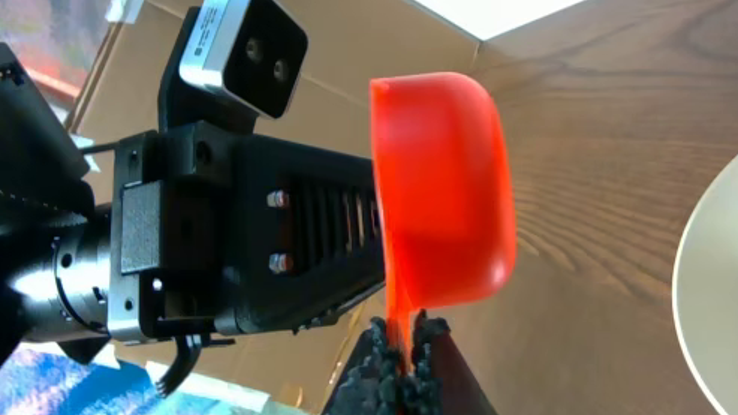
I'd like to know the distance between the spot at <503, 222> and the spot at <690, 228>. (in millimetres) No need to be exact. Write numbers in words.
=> two hundred twelve millimetres
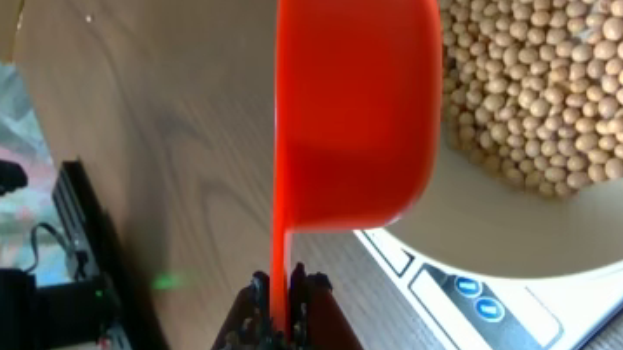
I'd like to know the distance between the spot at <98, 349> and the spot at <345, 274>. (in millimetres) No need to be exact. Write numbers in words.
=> three hundred thirty millimetres
